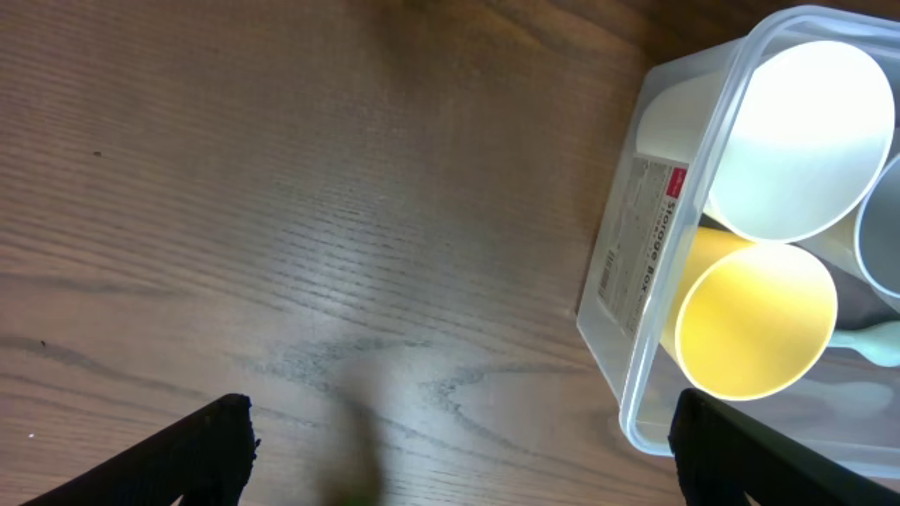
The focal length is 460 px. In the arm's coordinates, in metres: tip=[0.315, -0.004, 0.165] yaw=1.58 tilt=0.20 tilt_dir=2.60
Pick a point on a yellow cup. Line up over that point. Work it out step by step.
Yellow cup: at (754, 307)
Spot straight below the gripper: (420, 225)
Error right in the picture ≈ 0.168 m
Error up in the picture ≈ -0.031 m
Picture right, in the arm's axes = (cos(yaw), sin(yaw)) = (cos(1.58), sin(1.58)) = (-0.009, 1.000)
Picture up, in the arm's axes = (-sin(yaw), cos(yaw)) = (-1.000, -0.009)
Move = error right × picture right + error up × picture up = 0.168 × (-0.009, 1.000) + (-0.031) × (-1.000, -0.009) = (0.029, 0.168) m
New position = tip + move = (0.315, -0.004) + (0.029, 0.168) = (0.344, 0.164) m
Distance to move = √(0.029² + 0.168²) = 0.170 m
Lined up before moving (within 0.02 m)? 0.170 ≥ 0.02, so no
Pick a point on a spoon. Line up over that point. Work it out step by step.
Spoon: at (873, 342)
Spot straight below the gripper: (420, 225)
Error right in the picture ≈ 0.292 m
Error up in the picture ≈ -0.076 m
Picture right, in the arm's axes = (cos(yaw), sin(yaw)) = (cos(1.58), sin(1.58)) = (-0.009, 1.000)
Picture up, in the arm's axes = (-sin(yaw), cos(yaw)) = (-1.000, -0.009)
Move = error right × picture right + error up × picture up = 0.292 × (-0.009, 1.000) + (-0.076) × (-1.000, -0.009) = (0.073, 0.293) m
New position = tip + move = (0.315, -0.004) + (0.073, 0.293) = (0.388, 0.289) m
Distance to move = √(0.073² + 0.293²) = 0.302 m
Lined up before moving (within 0.02 m)? 0.302 ≥ 0.02, so no
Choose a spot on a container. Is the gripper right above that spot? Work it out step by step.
Container: at (836, 409)
Spot straight below the gripper: (420, 225)
Error right in the picture ≈ 0.305 m
Error up in the picture ≈ -0.143 m
Picture right, in the arm's axes = (cos(yaw), sin(yaw)) = (cos(1.58), sin(1.58)) = (-0.009, 1.000)
Picture up, in the arm's axes = (-sin(yaw), cos(yaw)) = (-1.000, -0.009)
Move = error right × picture right + error up × picture up = 0.305 × (-0.009, 1.000) + (-0.143) × (-1.000, -0.009) = (0.140, 0.306) m
New position = tip + move = (0.315, -0.004) + (0.140, 0.306) = (0.455, 0.302) m
Distance to move = √(0.140² + 0.306²) = 0.337 m
Lined up (within 0.02 m)? 0.337 ≥ 0.02, so no
